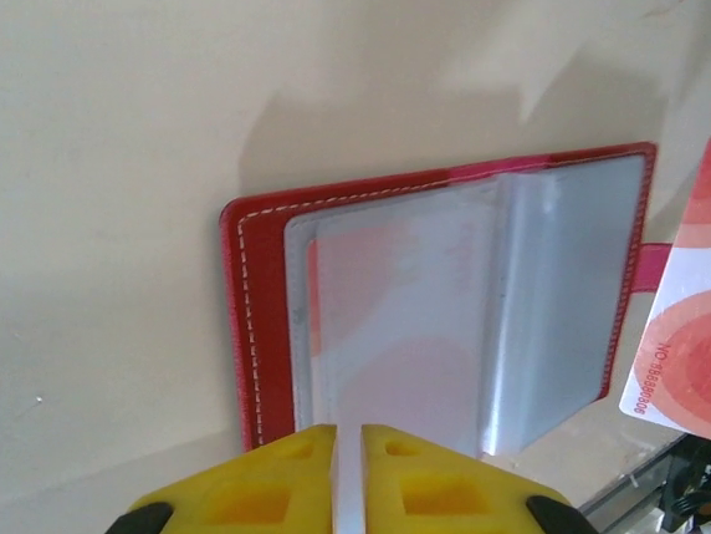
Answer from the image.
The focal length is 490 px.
Input: Depth of the surface at (632, 32) from the viewer?
Output: 15.3 centimetres
Input: Depth-wise, which is further back, the surface at (413, 492) or the surface at (599, 447)?
Output: The surface at (599, 447)
Input: Give me the depth of the surface at (302, 31).
Output: 9.3 centimetres
Input: Depth of the surface at (426, 163) from the viewer?
Output: 12.1 centimetres
Input: Along the viewing direction, how far away is the surface at (246, 462)?
Output: 7.5 centimetres
